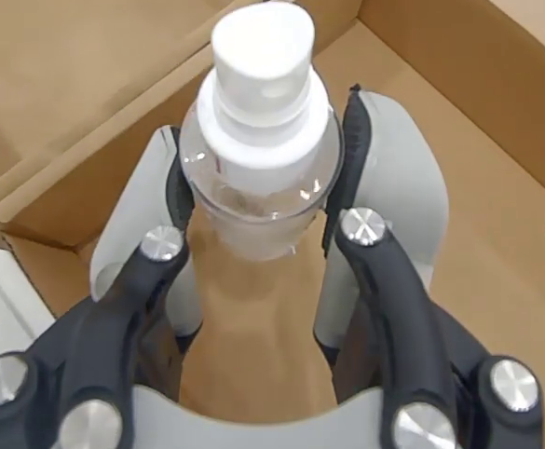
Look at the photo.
Question: distance camera the spray bottle seen at [262, 92]
I need it in centimetres. Answer in JSON.
Answer: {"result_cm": 7.7}

Question: The spot at pixel [538, 18] — depth, in centimetres? Answer in JSON.
Answer: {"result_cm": 18.5}

Question: What's the distance from my viewpoint to the spot at pixel [415, 295], in centimetres? Answer in JSON.
Answer: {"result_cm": 8.1}

